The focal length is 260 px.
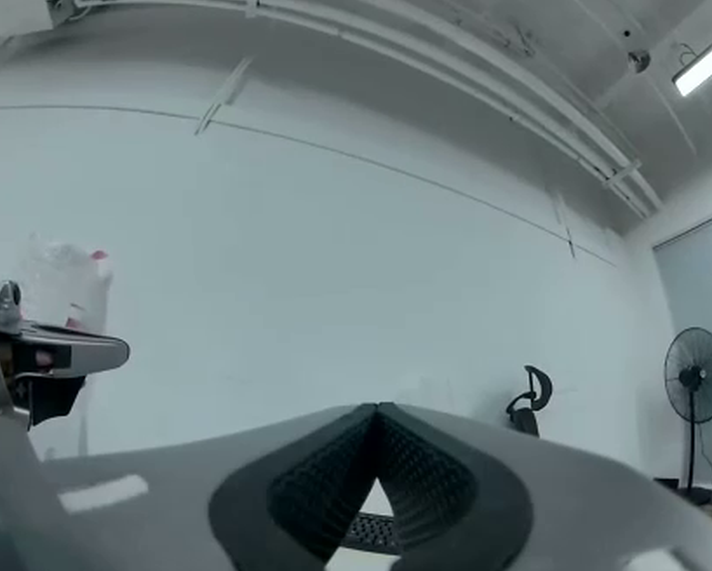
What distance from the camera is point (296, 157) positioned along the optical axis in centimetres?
117.4

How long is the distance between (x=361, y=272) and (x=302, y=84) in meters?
1.32

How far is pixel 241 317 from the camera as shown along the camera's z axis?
89.4cm

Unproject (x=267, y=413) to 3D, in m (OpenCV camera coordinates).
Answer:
(-0.298, 0.424, 0.819)

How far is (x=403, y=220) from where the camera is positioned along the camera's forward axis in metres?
1.24

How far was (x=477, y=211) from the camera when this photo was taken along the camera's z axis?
1446 millimetres

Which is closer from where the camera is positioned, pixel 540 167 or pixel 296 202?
pixel 296 202

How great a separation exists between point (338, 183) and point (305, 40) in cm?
152.0

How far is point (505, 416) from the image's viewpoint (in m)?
1.06

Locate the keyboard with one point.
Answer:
[373,530]

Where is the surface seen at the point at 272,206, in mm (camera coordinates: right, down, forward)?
(-353, -328, 1058)

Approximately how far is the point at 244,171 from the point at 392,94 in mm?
1301

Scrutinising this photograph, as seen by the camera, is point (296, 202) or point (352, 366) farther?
point (296, 202)

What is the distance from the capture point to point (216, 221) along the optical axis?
969 millimetres

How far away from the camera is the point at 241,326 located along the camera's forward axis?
88.4 cm

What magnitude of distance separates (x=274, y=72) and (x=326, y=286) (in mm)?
1483

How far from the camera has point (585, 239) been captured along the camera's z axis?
6.084 ft

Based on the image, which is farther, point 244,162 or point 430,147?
point 430,147
